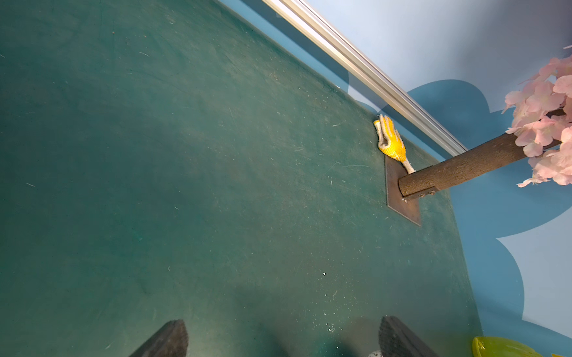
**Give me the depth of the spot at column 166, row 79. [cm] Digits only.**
29.6

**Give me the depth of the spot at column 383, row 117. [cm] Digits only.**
58.7

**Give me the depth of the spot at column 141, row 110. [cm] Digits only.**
26.5

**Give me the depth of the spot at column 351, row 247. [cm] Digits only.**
39.3

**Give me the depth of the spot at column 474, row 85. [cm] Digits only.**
55.1

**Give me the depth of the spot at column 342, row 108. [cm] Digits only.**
52.3

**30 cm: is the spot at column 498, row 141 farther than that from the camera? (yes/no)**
yes

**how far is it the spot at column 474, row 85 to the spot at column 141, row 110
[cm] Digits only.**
69.8

